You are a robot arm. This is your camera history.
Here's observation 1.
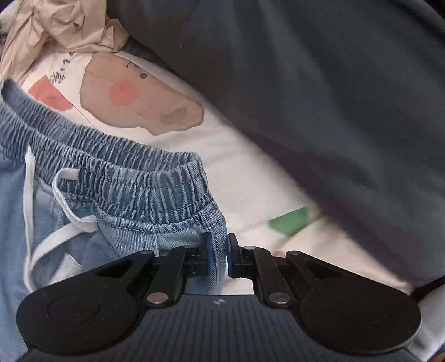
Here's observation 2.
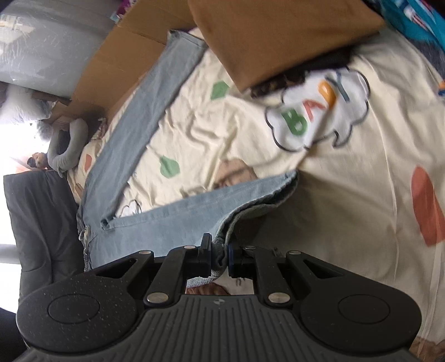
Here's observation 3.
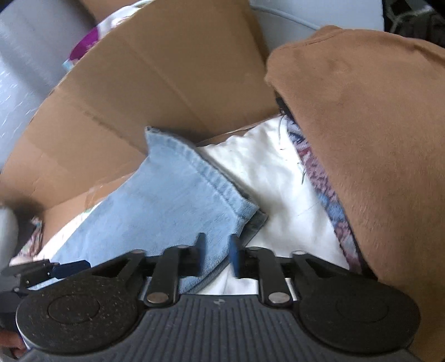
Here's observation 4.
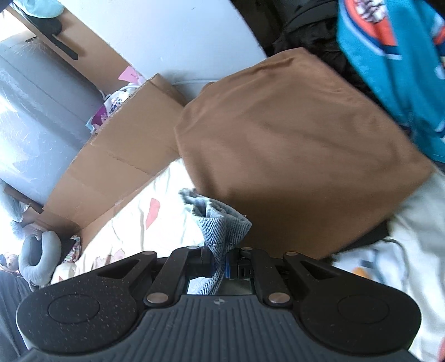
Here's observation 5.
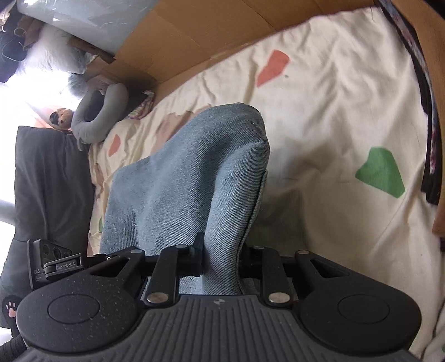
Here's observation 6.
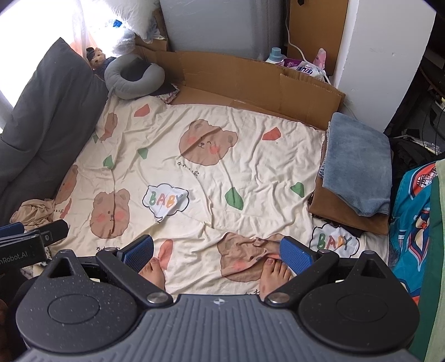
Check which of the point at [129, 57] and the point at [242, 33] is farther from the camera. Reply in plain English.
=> That would be the point at [129, 57].
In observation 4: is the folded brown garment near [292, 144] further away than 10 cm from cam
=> yes
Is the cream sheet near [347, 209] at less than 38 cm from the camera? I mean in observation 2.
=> yes
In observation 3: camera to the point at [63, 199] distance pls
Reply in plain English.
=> Close to 44.1 cm.
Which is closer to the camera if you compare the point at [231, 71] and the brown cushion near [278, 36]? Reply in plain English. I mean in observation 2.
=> It looks like the brown cushion near [278, 36] is nearer.
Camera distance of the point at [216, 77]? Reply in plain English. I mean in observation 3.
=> The point at [216, 77] sits about 21.3 cm away.
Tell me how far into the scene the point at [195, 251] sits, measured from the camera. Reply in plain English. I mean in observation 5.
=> I'd estimate 10.5 cm.
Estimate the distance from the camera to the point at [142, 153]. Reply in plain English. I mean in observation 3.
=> About 31.9 cm from the camera.
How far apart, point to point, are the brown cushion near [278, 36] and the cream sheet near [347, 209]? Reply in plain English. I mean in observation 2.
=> roughly 26.4 cm
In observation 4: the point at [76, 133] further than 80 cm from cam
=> no
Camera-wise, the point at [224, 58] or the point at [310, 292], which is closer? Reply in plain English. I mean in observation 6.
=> The point at [310, 292], I think.
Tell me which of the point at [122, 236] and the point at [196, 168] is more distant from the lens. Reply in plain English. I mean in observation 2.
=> I think the point at [122, 236].
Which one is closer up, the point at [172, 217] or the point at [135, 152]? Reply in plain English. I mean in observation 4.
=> The point at [172, 217], it seems.
